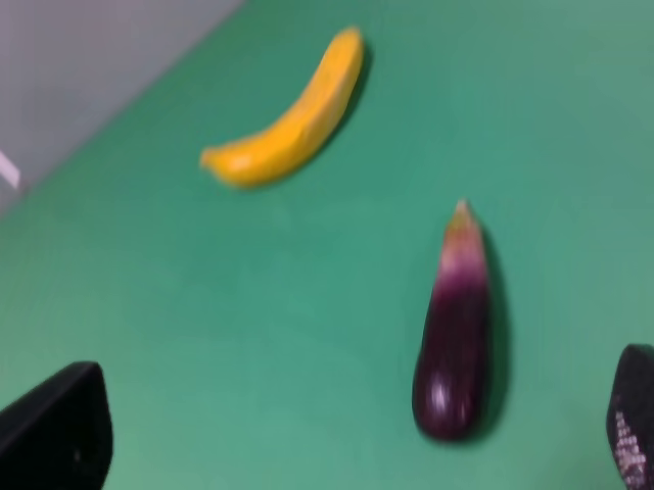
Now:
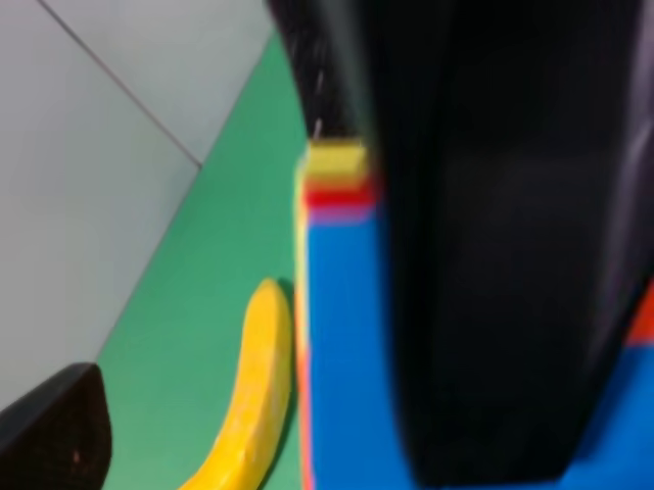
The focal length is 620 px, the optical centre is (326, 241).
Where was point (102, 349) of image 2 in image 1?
[190, 47]
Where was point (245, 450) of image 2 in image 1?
[299, 132]
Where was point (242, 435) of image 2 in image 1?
[300, 122]
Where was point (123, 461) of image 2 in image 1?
[188, 126]
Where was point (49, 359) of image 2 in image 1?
[150, 31]
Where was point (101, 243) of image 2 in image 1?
out of view
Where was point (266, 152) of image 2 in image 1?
out of view
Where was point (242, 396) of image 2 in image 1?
[308, 99]
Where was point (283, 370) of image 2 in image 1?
[344, 95]
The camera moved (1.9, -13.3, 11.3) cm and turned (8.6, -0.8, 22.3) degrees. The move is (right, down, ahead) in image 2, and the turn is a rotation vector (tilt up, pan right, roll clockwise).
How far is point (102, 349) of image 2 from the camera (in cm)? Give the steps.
Same point in image 1: (190, 47)
Lens distortion: small
Without the rotation = (190, 47) rotated by (-8.6, 0.8, -22.3) degrees = (159, 205)
Shift in y = 205 − 349 = -144 px
Pixels from centre = 205 − 241 = -36 px
Depth = (focal length × move down − pixels from centre × move ahead) ÷ shift = (620 × (-13.3) − (-36) × 11.3) ÷ (-144) = (-8246 − (-406.8)) ÷ (-144) = -7839.2 ÷ (-144) = 54.4 cm
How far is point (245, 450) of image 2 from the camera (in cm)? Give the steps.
Same point in image 1: (299, 132)
Lens distortion: small
Without the rotation = (299, 132) rotated by (-8.6, 0.8, -22.3) degrees = (287, 240)
Shift in y = 240 − 450 = -210 px
Pixels from centre = 240 − 241 = -1 px
Depth = (focal length × move down − pixels from centre × move ahead) ÷ shift = (620 × (-13.3) − (-1) × 11.3) ÷ (-210) = (-8246 − (-11.3)) ÷ (-210) = -8234.7 ÷ (-210) = 39.2 cm
